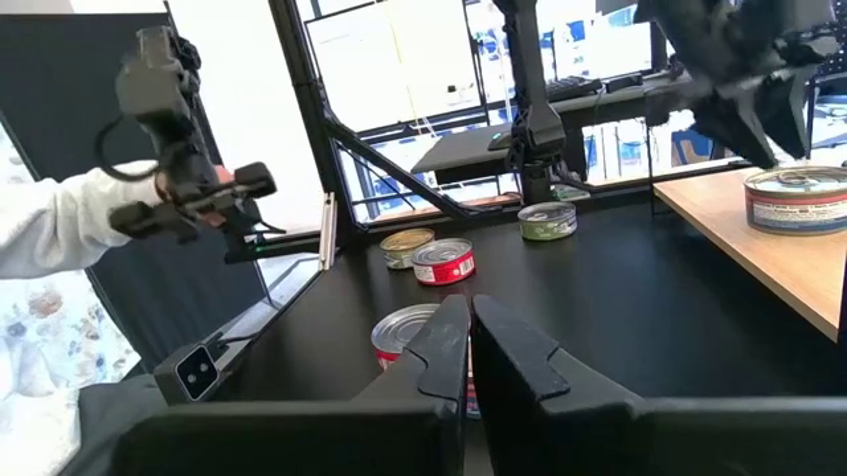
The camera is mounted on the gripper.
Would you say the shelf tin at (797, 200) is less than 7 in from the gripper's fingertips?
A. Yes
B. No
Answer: B
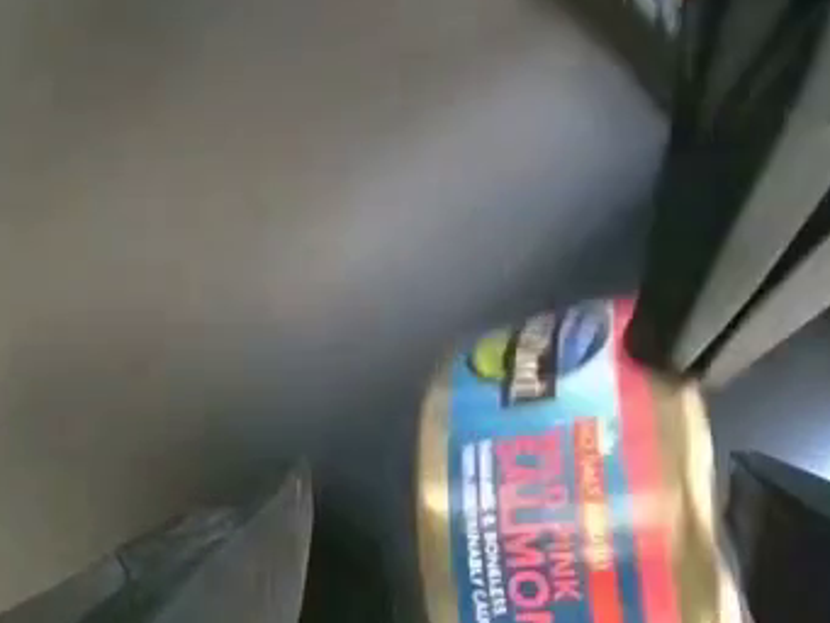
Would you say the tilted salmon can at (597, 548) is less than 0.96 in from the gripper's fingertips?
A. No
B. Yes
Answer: B
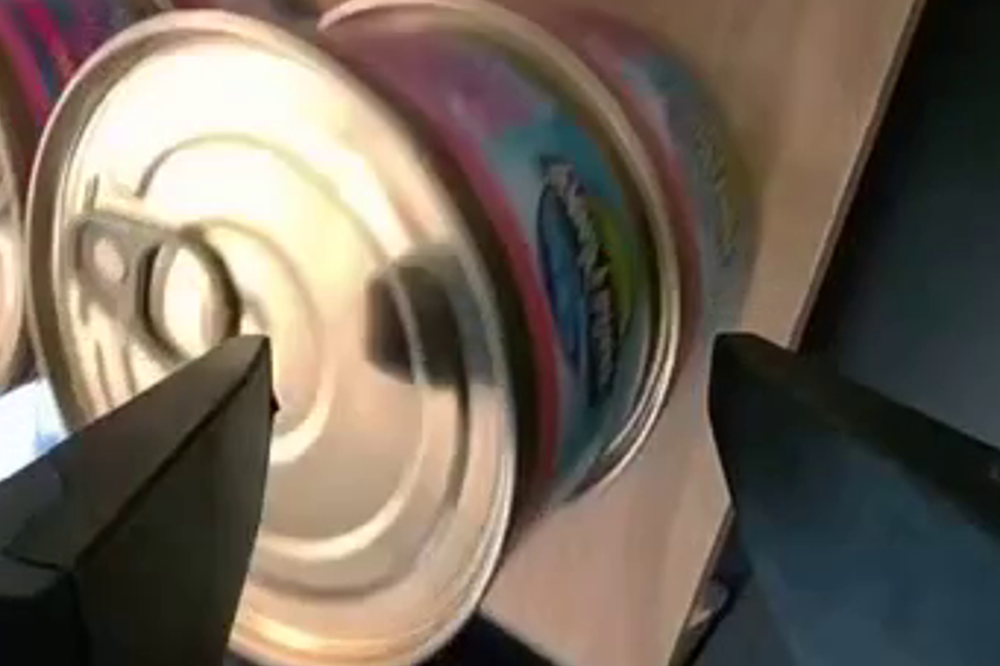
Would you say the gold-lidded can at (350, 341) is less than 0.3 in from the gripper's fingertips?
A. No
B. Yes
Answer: A
